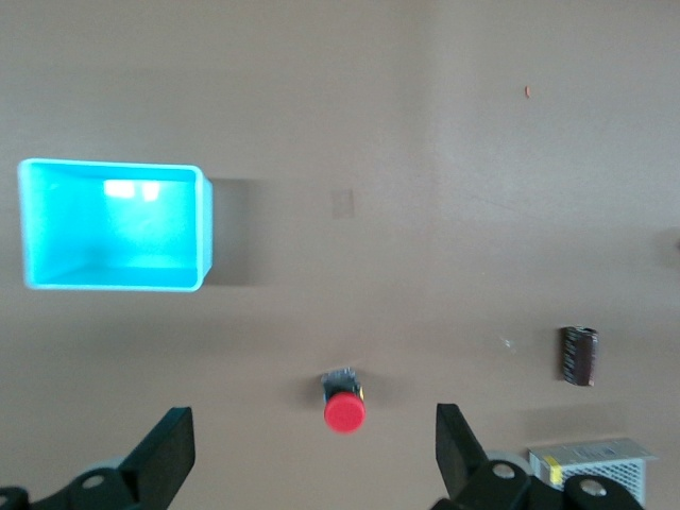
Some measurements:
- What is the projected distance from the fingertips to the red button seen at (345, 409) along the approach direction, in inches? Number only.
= 8.2
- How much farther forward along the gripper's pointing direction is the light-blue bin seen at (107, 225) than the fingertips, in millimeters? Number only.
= 258
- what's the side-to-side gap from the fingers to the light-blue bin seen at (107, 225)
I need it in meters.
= left by 0.229
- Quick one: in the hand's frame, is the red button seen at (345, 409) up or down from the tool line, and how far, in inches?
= down by 3.8
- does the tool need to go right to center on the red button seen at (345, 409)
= yes
